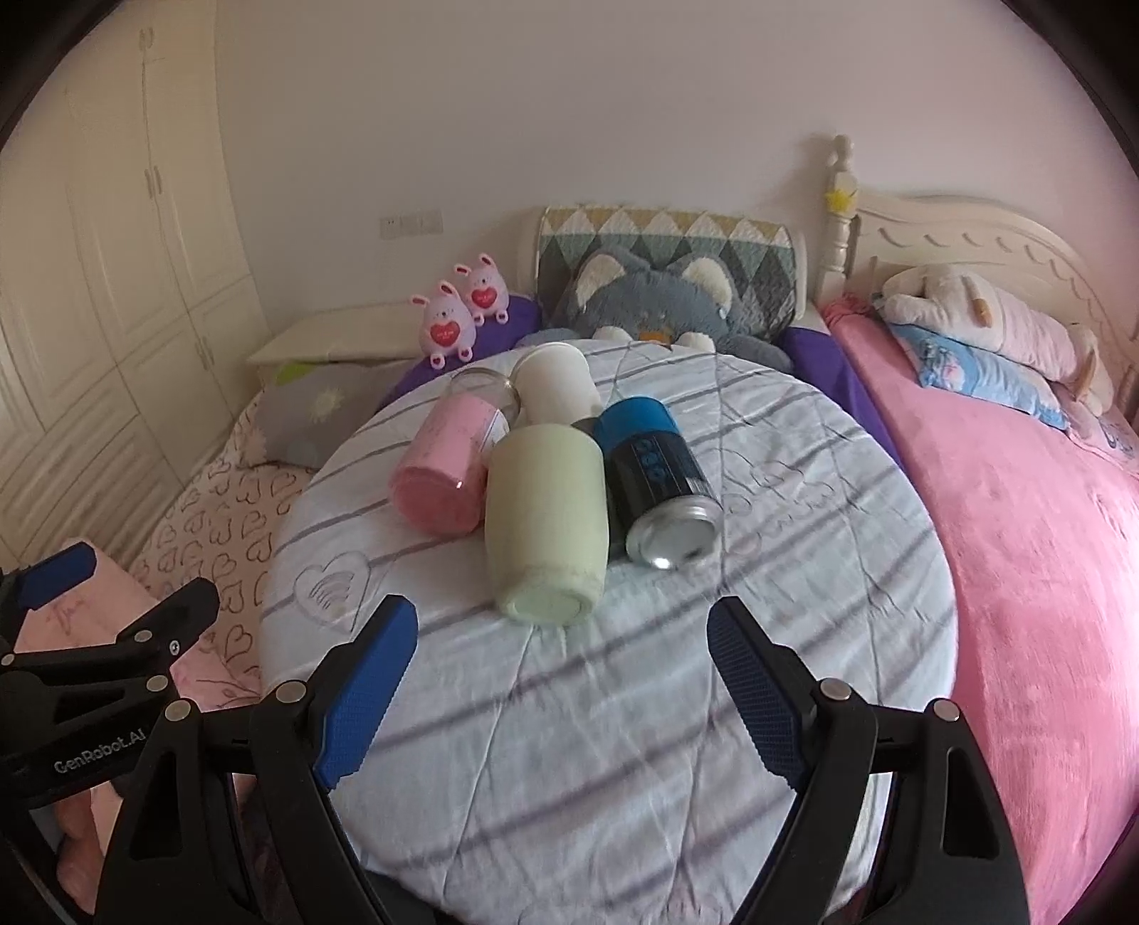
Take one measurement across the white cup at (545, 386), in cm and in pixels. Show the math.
True size ≈ 6.6 cm
Edge pixels: (514, 391), (592, 379)
Size in the image = √((592 - 514)² + (391 - 379)²) = 79 px
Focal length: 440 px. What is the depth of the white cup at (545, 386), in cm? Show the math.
Distance = focal length × true size / size in the image = 440 × 6.6 / 79 = 36.8 cm
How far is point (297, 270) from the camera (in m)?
1.44
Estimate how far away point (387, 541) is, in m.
0.30
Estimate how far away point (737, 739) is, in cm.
18.8
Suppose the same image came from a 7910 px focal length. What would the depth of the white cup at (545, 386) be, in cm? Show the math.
Distance = focal length × true size / size in the image = 7910 × 6.6 / 79 = 660.8 cm
